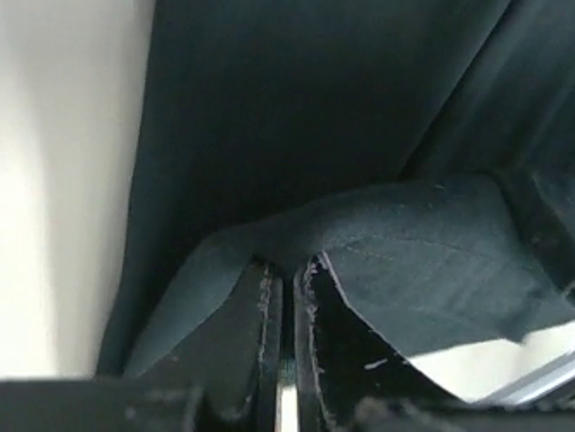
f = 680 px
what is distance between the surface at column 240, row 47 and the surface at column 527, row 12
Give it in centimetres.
Approximately 9.8 centimetres.
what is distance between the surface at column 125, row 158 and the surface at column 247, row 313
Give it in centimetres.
Approximately 10.0 centimetres.
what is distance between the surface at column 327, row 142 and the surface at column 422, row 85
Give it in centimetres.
Approximately 3.5 centimetres.
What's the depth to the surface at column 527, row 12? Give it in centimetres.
Approximately 21.1 centimetres.
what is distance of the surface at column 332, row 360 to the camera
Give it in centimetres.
Approximately 8.6 centimetres.
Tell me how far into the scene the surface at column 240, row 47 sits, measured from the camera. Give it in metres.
Approximately 0.176 metres.
